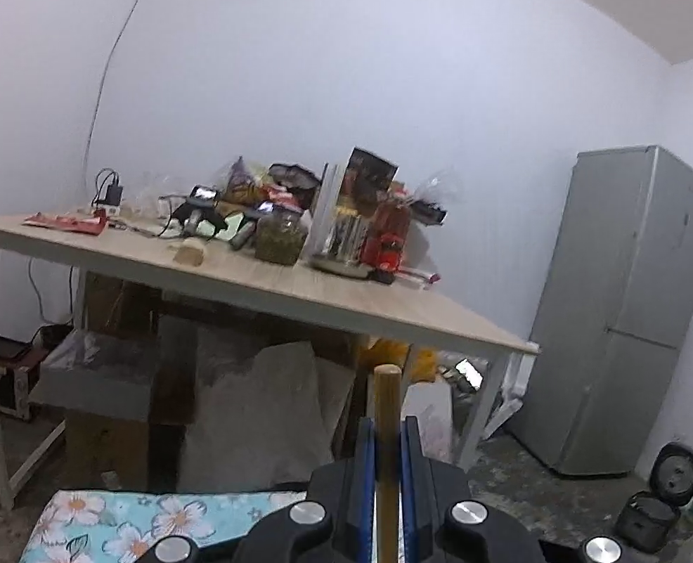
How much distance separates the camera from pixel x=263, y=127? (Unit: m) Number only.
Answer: 1.94
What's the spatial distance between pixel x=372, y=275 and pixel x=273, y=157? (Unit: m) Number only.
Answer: 1.03
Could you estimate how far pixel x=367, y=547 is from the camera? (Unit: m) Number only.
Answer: 0.07
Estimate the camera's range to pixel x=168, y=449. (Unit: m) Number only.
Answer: 1.10
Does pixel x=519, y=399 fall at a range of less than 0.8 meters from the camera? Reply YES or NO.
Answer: NO
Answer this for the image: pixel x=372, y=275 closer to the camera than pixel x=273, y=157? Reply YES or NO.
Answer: YES
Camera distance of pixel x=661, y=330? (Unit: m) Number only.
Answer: 1.66
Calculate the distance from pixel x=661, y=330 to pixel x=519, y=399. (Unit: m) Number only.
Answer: 0.81
